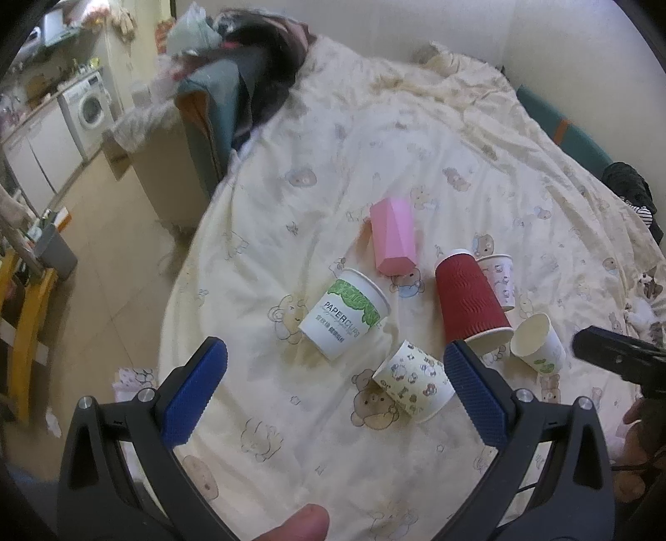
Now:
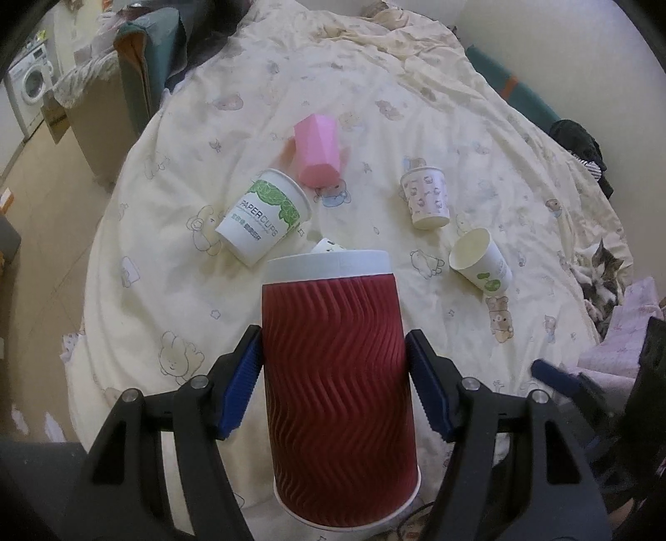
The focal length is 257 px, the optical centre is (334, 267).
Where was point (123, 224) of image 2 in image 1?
[204, 311]
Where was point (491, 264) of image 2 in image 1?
[548, 351]
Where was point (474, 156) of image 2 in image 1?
[536, 223]
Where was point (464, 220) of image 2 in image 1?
[526, 300]
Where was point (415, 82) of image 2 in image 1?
[476, 139]
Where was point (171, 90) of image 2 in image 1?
[238, 152]
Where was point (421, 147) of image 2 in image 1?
[489, 223]
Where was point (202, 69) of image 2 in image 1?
[269, 131]
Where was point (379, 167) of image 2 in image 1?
[450, 250]
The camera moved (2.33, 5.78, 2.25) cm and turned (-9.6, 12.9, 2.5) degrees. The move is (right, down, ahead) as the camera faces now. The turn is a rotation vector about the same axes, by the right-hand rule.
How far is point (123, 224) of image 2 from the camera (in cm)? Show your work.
Same point in image 1: (204, 311)
Lens distortion: too large to triangulate
Estimated depth ≈ 18.7 cm
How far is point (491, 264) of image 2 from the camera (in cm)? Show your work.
Same point in image 1: (548, 351)
Lens distortion: too large to triangulate
Estimated depth ≈ 28.5 cm
